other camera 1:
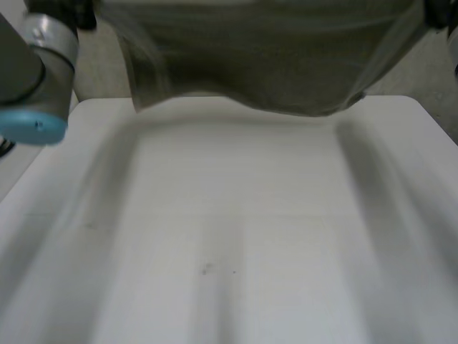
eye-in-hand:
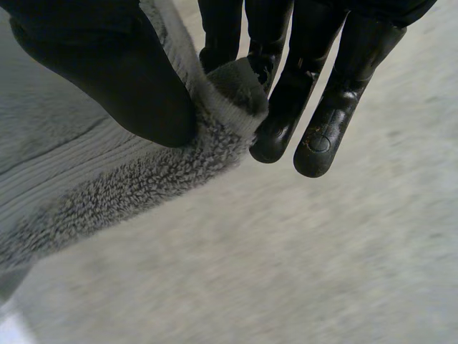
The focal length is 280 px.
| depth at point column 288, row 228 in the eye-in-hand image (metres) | 0.518 |
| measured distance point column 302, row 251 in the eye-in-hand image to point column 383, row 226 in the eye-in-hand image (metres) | 0.152 |
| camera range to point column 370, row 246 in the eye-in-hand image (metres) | 0.518 |
